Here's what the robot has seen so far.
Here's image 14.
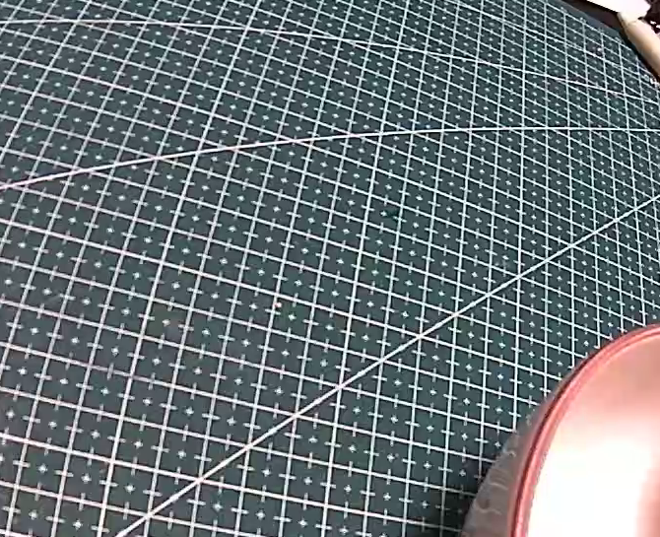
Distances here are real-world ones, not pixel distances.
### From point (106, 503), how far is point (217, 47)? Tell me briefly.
The distance separating point (106, 503) and point (217, 47) is roughly 16.6 cm.

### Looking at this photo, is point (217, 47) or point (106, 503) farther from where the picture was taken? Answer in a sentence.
Looking at point (217, 47) and point (106, 503), the one further back is point (217, 47).

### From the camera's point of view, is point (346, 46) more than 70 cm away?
no

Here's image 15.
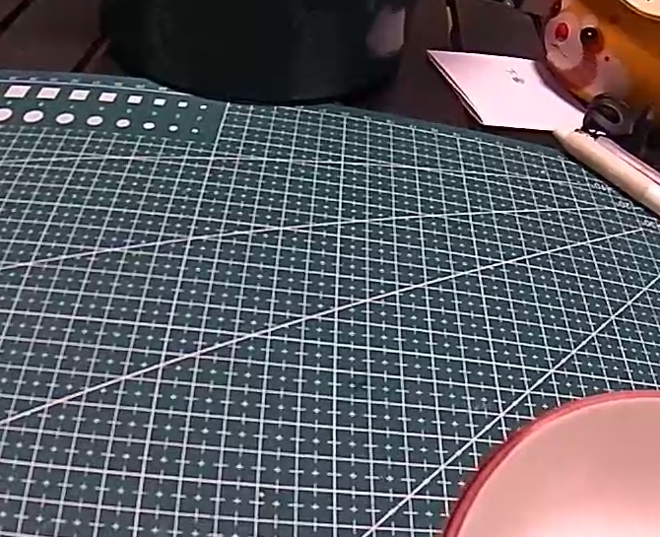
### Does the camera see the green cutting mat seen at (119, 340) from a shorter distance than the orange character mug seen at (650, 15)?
yes

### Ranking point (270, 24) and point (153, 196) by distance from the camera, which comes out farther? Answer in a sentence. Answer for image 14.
Given point (270, 24) and point (153, 196), the farther one from the lens is point (270, 24).

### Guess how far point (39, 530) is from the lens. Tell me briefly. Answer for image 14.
The camera is separated from point (39, 530) by 16.7 cm.

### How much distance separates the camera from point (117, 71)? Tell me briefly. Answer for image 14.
Point (117, 71) has a depth from the camera of 24.8 cm.

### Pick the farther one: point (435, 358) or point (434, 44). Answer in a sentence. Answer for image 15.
In terms of distance to the camera, between point (435, 358) and point (434, 44) the larger belongs to point (434, 44).

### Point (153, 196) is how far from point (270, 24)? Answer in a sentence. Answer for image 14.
Taking depth into account, point (270, 24) and point (153, 196) are 9.5 cm apart.

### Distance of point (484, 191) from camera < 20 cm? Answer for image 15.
no

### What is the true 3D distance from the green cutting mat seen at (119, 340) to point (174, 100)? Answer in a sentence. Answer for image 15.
The 3D distance between the green cutting mat seen at (119, 340) and point (174, 100) comes to 13.0 cm.

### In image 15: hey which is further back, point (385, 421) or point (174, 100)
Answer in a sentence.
Of point (385, 421) and point (174, 100), the more remote from the camera is point (174, 100).

